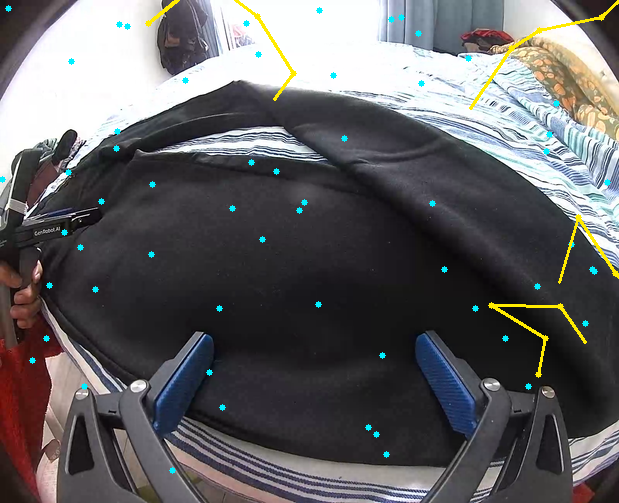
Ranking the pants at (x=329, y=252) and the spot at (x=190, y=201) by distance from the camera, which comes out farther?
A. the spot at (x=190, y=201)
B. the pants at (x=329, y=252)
A
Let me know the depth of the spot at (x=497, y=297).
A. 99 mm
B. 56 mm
A
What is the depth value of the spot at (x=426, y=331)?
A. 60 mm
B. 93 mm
B
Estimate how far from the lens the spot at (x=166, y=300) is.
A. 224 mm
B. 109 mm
B
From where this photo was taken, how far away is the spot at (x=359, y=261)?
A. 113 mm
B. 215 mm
A
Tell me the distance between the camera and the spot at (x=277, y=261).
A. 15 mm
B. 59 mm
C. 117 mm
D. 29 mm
C
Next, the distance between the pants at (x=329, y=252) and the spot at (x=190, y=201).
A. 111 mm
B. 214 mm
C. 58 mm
A
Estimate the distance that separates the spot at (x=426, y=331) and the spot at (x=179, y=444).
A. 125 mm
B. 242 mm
A
